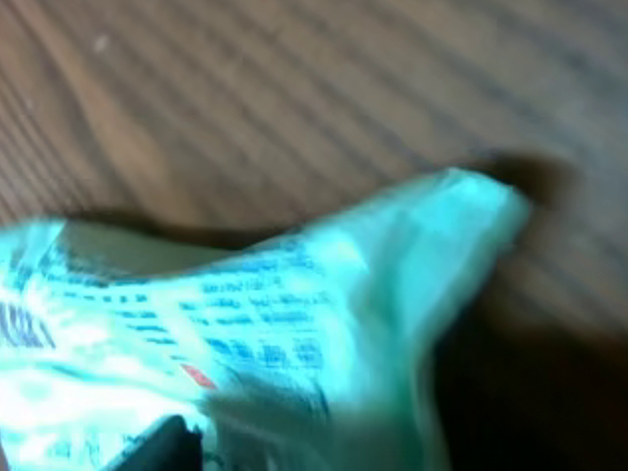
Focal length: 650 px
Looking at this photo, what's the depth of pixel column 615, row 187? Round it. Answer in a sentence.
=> Pixel column 615, row 187 has a depth from the camera of 0.08 m.
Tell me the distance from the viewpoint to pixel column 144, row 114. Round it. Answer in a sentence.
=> Pixel column 144, row 114 sits 0.13 m from the camera.
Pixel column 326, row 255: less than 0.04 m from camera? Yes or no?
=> no
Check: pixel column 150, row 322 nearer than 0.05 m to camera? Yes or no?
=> no
